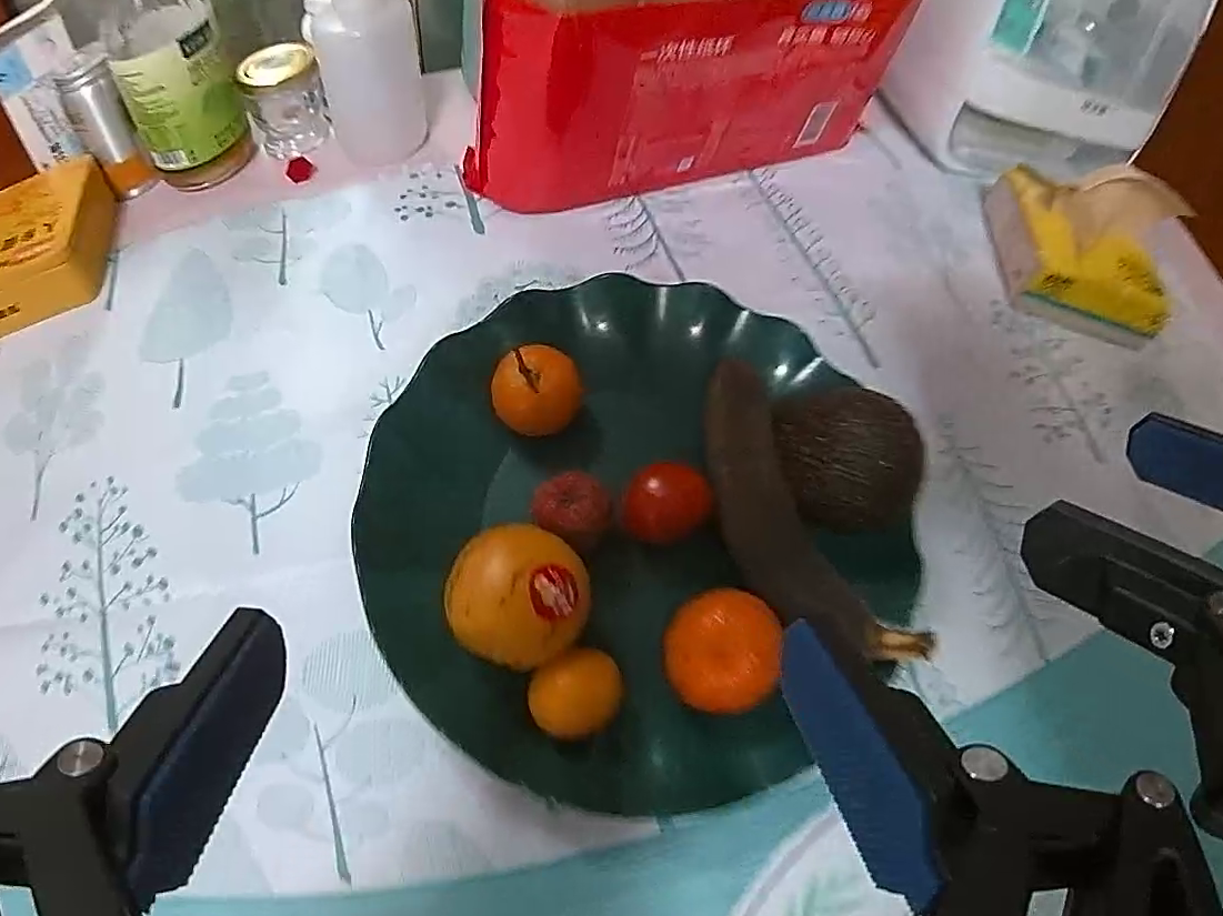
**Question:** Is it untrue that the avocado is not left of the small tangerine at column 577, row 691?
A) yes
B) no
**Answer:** B)

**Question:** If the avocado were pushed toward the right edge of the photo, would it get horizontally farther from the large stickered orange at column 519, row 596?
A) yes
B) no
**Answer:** A)

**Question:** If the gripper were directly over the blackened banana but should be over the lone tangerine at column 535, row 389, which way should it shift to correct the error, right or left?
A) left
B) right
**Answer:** A)

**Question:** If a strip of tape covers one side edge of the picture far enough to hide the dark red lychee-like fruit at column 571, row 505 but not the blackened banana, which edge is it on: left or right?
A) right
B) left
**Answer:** B)

